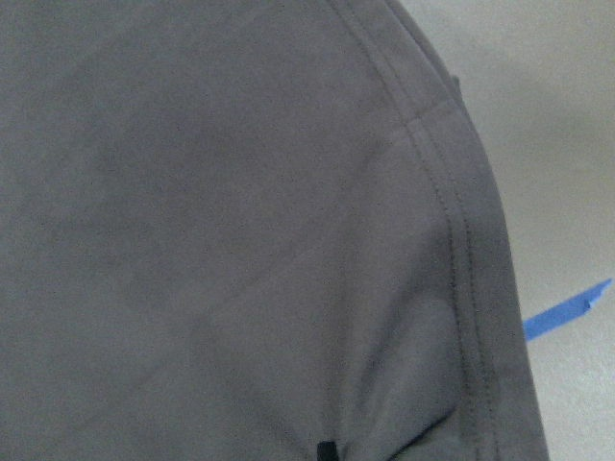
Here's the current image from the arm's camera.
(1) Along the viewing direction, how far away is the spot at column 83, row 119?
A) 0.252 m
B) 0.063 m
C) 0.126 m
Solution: A) 0.252 m
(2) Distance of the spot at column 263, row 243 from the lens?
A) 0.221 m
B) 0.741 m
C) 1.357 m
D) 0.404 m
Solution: A) 0.221 m
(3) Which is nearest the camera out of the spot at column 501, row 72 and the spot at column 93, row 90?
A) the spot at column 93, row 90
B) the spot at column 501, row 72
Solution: B) the spot at column 501, row 72
